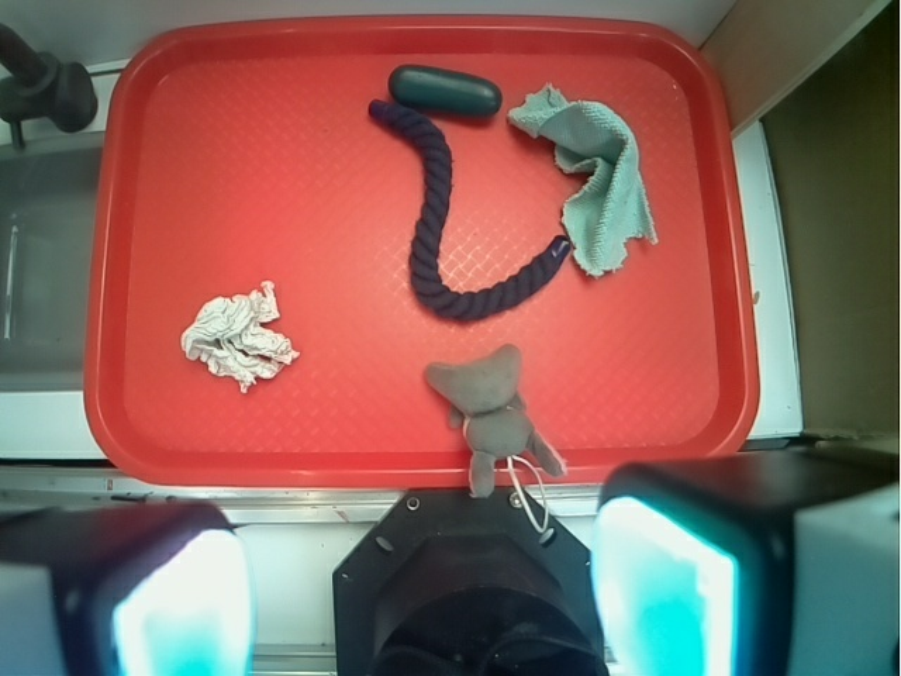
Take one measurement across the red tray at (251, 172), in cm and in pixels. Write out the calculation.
Physical size ≈ 40.4 cm
Edge pixels: (95, 252), (744, 252)
Size in the image = 744 - 95 = 649 px
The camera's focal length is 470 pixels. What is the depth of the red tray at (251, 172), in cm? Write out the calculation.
Distance from the camera = focal length · physical size / size in the image = 470 · 40.4 / 649 = 29.3 cm
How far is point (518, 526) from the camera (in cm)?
25.5
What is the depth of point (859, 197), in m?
0.238
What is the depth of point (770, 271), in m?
0.295
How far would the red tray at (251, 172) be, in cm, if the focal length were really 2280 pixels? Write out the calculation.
Distance from the camera = focal length · physical size / size in the image = 2280 · 40.4 / 649 = 141.9 cm
